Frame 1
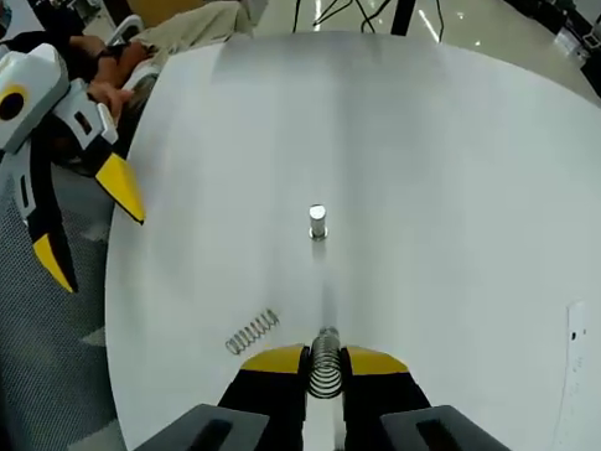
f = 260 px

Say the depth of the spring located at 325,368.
about 100 mm

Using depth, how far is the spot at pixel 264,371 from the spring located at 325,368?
about 30 mm

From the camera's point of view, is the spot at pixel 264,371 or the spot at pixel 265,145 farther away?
the spot at pixel 265,145

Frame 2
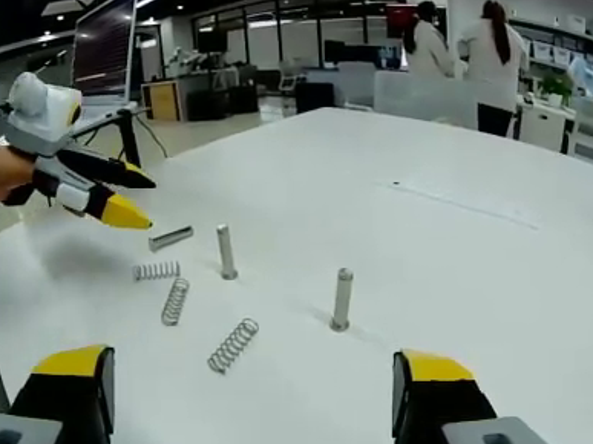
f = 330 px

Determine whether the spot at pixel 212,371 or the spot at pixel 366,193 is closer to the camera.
the spot at pixel 212,371

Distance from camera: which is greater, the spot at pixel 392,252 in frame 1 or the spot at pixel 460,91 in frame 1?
the spot at pixel 460,91 in frame 1

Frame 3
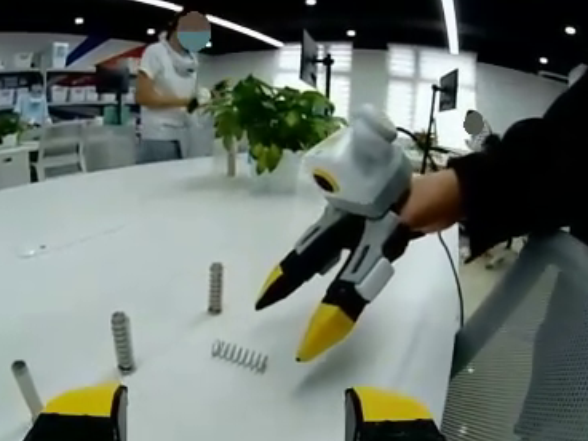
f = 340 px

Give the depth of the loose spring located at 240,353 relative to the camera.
about 291 mm

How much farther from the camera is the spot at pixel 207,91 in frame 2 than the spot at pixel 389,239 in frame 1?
4503 mm

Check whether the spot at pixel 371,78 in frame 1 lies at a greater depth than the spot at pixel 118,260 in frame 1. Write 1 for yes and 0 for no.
1

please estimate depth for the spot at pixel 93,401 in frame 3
about 76 mm

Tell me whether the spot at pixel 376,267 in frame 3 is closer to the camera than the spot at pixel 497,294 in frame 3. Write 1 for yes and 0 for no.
1

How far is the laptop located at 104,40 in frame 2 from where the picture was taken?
about 514 mm

